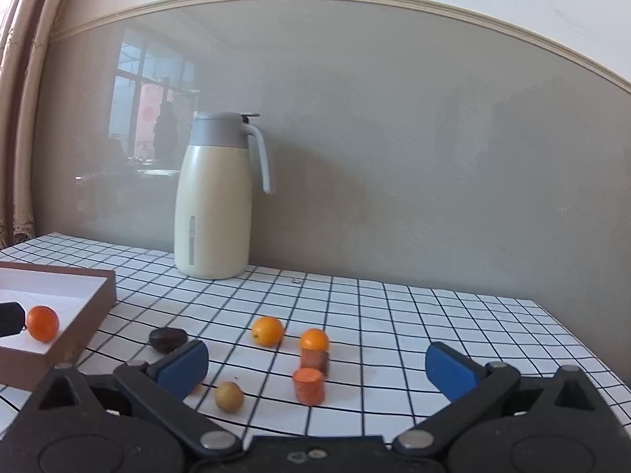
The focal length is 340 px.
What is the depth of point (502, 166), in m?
0.561
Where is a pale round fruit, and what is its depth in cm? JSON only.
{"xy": [230, 396], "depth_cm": 25.1}
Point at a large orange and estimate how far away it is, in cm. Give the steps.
Location: (315, 339)
Endpoints: (300, 338), (329, 340)
Size in the image = √((329 - 300)² + (340 - 338)²) = 29 px
True size ≈ 3.1 cm
Distance = focal length · true size / size in the image = 340 · 3.1 / 29 = 36.3 cm
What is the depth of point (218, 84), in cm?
57.0
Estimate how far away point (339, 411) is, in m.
0.280
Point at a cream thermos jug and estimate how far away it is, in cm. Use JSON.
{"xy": [212, 224], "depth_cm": 50.4}
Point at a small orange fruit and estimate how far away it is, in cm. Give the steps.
Location: (267, 331)
Endpoints: (251, 331), (283, 331)
Size in the image = 283 - 251 = 32 px
True size ≈ 3.5 cm
Distance = focal length · true size / size in the image = 340 · 3.5 / 32 = 37.2 cm
